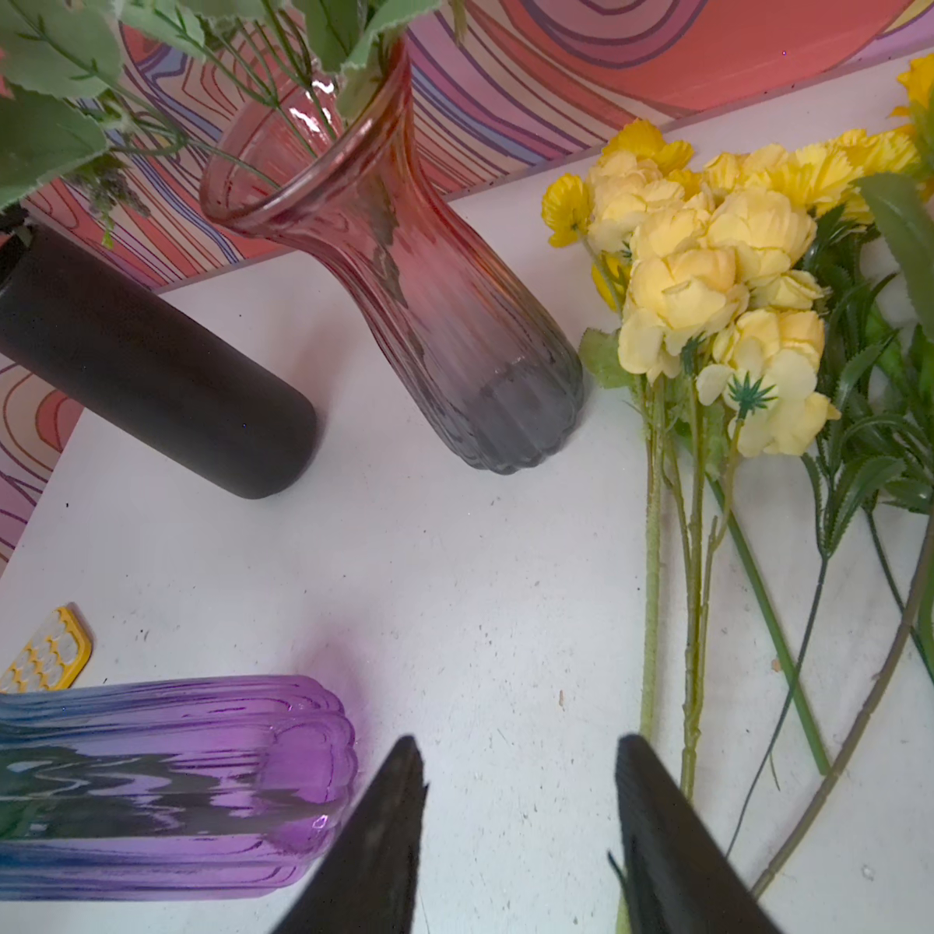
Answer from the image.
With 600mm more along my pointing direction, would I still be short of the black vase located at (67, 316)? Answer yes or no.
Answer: No
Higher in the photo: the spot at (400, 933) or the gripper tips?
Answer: The gripper tips
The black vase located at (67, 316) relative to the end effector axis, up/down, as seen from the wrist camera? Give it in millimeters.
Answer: 21mm up
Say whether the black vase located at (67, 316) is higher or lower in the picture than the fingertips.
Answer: Higher
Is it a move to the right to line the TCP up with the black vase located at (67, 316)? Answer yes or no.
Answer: No
